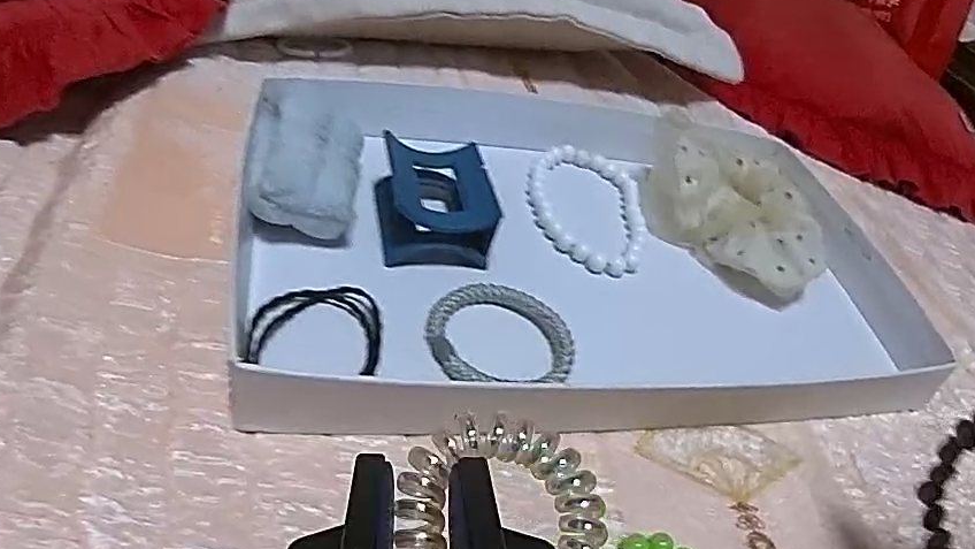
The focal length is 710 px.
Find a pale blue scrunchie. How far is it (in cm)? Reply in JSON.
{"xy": [304, 176], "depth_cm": 28.3}
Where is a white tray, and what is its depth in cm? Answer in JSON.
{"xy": [655, 399], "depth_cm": 24.3}
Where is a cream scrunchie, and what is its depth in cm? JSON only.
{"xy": [739, 214], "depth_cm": 33.5}
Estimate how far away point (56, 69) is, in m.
0.315
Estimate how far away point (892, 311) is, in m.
0.324
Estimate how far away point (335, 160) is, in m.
0.300
